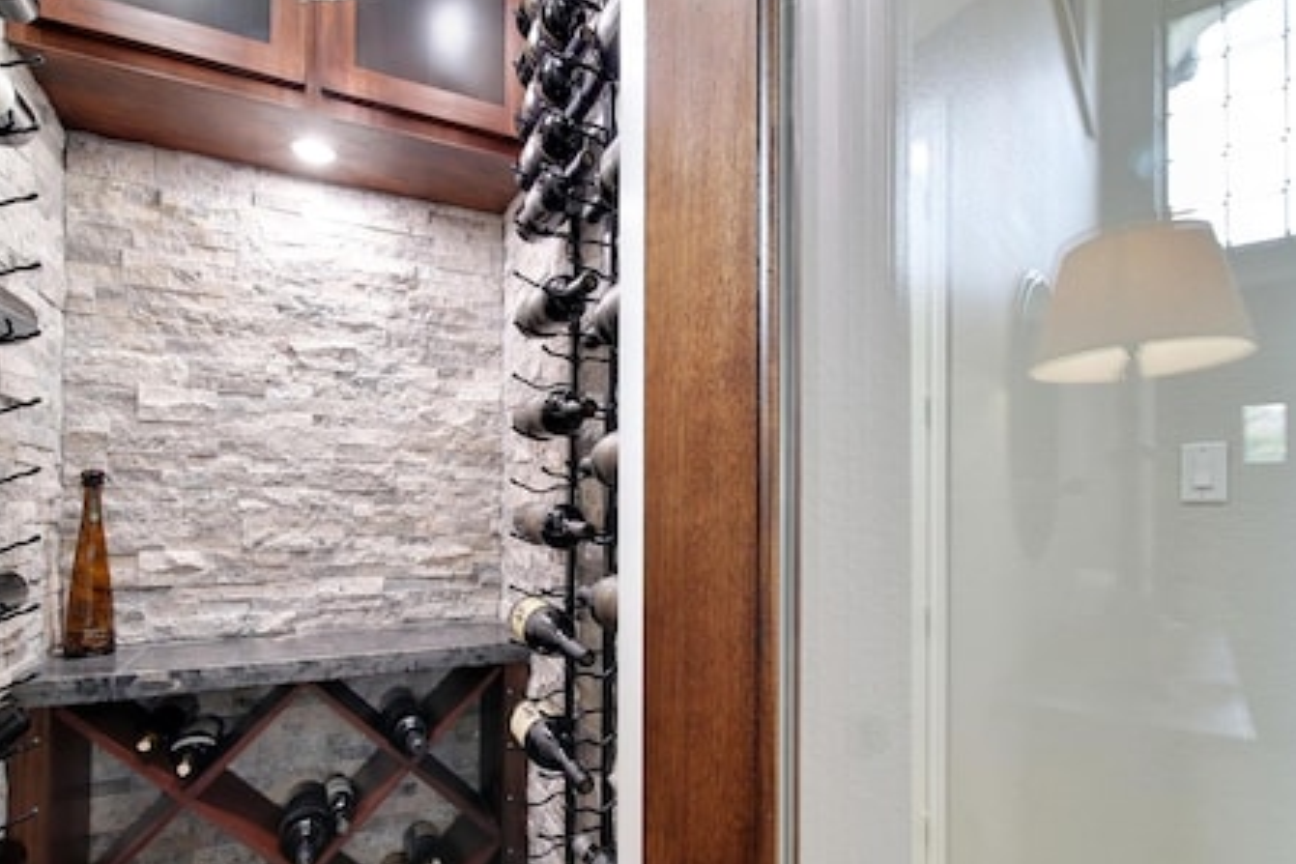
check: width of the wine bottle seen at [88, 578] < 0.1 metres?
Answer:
yes
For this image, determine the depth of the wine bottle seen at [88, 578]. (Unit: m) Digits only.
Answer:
1.35
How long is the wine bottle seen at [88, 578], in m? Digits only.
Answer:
0.32
